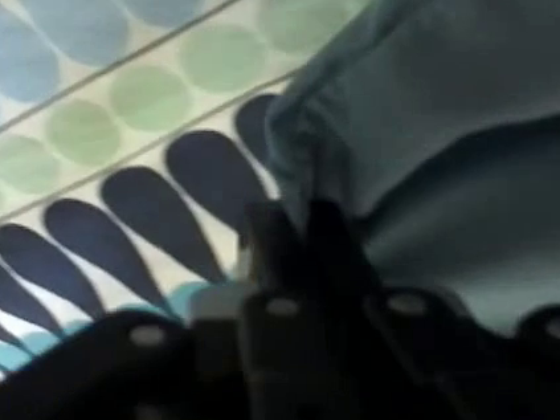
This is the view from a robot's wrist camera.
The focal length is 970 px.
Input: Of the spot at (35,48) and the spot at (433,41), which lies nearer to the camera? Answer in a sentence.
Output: Of the spot at (35,48) and the spot at (433,41), the shallower in depth is the spot at (433,41).
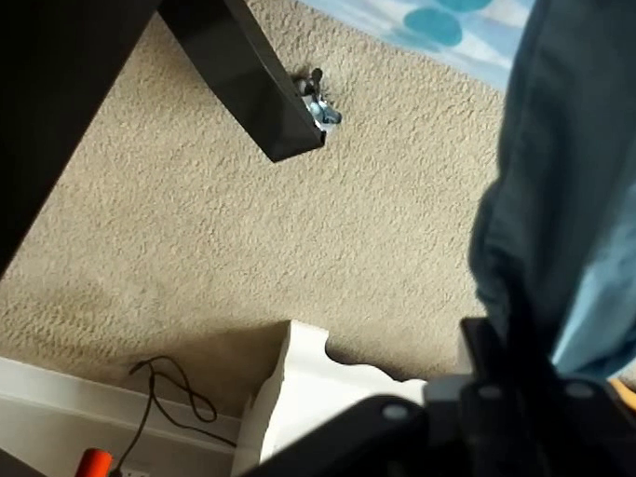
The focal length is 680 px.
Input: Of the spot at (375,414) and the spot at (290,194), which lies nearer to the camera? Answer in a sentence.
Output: Of the spot at (375,414) and the spot at (290,194), the shallower in depth is the spot at (375,414).
